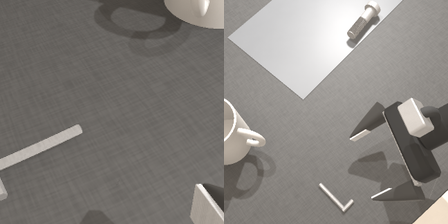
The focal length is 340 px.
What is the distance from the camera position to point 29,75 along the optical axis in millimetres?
235

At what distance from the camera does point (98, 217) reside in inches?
6.50

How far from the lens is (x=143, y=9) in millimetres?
288

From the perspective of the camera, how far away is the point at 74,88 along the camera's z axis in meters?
0.225

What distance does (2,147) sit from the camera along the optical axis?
0.193 meters

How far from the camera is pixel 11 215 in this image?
165mm

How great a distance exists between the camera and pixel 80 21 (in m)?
0.278

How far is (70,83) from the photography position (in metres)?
0.228
